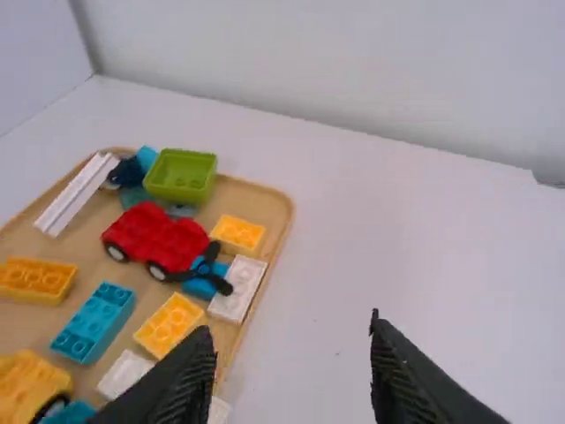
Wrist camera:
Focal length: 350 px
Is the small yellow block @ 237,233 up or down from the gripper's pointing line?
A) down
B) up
A
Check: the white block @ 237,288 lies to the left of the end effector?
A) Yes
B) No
A
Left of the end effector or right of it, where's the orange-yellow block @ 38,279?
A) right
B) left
B
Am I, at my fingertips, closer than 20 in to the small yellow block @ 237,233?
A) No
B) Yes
B
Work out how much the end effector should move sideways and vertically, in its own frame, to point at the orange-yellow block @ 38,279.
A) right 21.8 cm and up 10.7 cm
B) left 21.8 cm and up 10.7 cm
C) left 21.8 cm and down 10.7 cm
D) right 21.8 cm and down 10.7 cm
C
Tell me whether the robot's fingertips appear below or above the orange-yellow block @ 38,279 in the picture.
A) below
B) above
A
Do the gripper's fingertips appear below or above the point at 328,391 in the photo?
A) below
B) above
B
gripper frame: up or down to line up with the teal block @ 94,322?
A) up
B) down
B
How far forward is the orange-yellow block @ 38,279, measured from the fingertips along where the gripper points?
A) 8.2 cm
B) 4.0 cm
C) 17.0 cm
C
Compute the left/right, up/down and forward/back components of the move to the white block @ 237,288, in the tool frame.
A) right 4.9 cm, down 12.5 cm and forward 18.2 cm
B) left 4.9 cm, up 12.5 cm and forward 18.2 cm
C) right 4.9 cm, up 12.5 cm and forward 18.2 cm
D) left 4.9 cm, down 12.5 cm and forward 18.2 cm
D
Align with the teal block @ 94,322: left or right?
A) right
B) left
B
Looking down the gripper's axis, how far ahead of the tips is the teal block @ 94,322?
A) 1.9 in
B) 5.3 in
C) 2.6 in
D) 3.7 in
B
